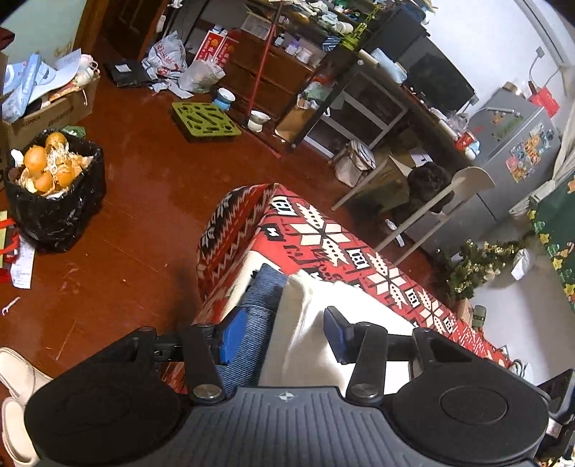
When you look at this picture and think about how far things are from the camera, which would you say is nearer, the white stool at (473, 181) or the red patterned cloth at (345, 248)? That would be the red patterned cloth.
how far away is the folded white garment at (316, 323) from the camera in this shot I'd estimate 14.5 centimetres.
How far is pixel (77, 196) to the red patterned cloth at (345, 248)? I get 55.2 centimetres.
How far is the folded white garment at (316, 323) to the blue denim garment at (259, 305)? I get 5.0 centimetres.
